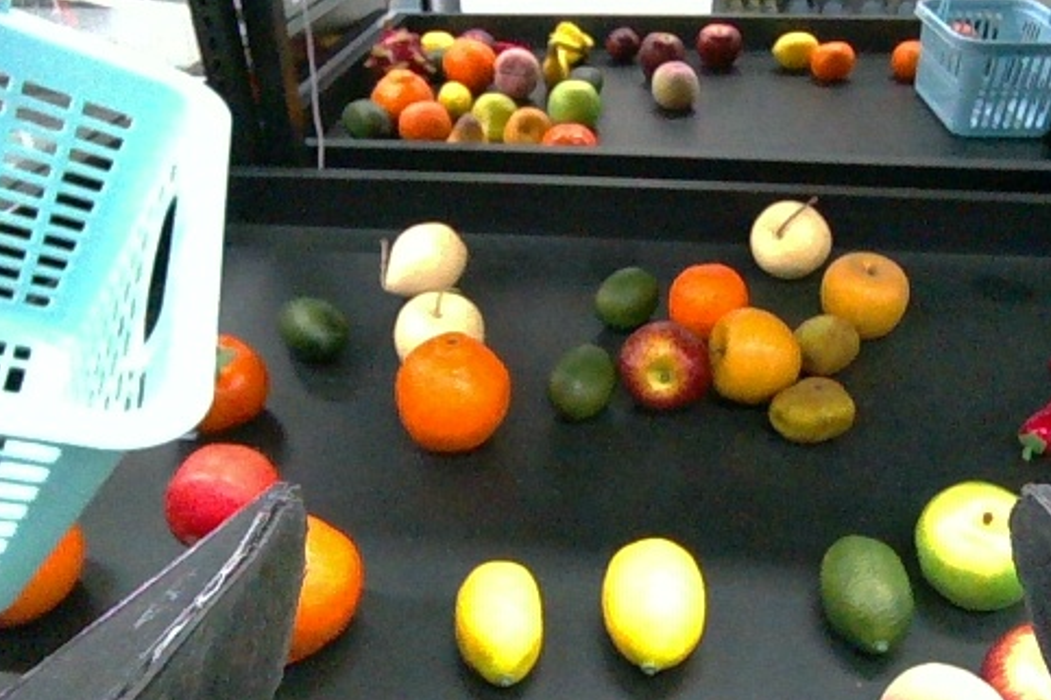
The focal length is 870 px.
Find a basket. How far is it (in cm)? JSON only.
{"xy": [14, 225], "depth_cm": 54.4}
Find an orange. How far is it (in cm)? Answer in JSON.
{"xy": [452, 391], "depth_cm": 71.0}
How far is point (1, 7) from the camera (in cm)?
46.6
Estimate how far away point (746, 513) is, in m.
0.69
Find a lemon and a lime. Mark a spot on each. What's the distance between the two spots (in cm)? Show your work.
Lemon: pixel (498, 620), depth ≈ 55.0 cm
Lime: pixel (581, 380), depth ≈ 77.2 cm
Offset in the image plane ≈ 14.7 cm
Depth offset = 77.2 − 55.0 = 22.2 cm
Distance = √(offset in the image plane² + depth offset²) = √(14.7² + 22.2²) = 26.6 cm
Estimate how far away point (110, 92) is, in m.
0.50
